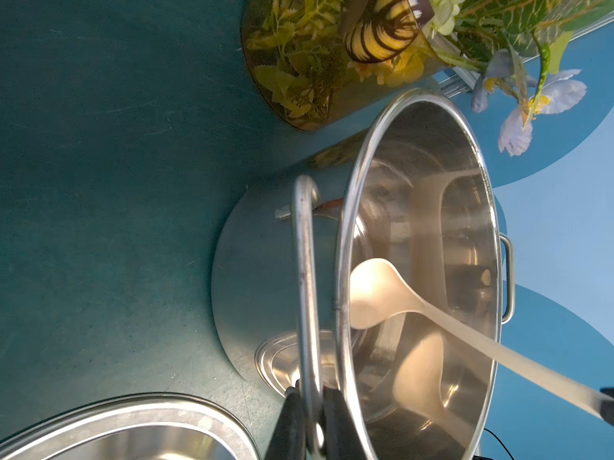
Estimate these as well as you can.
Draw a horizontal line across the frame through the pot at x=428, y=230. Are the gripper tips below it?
Yes.
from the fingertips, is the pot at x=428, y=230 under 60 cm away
Yes.
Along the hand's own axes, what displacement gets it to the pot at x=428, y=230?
12.7 cm to the right / 4.0 cm down / 20.8 cm forward.
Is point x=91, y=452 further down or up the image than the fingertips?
Down.
